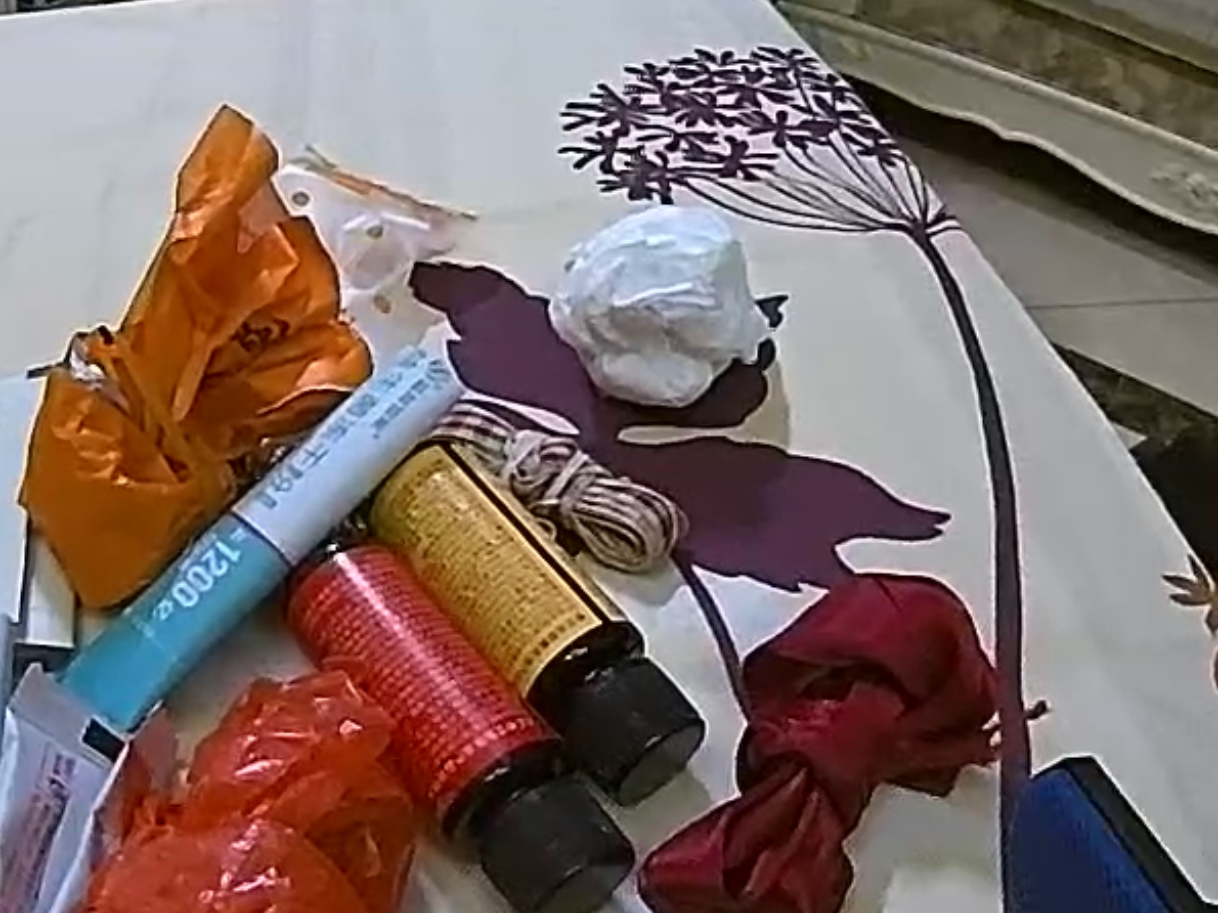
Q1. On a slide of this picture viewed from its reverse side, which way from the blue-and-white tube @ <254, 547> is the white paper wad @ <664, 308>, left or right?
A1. left

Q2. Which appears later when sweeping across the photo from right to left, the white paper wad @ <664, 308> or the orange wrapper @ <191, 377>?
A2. the orange wrapper

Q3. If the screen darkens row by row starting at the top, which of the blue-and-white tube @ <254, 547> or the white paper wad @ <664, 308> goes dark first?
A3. the white paper wad

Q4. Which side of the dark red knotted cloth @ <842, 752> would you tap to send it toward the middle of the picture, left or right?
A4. right

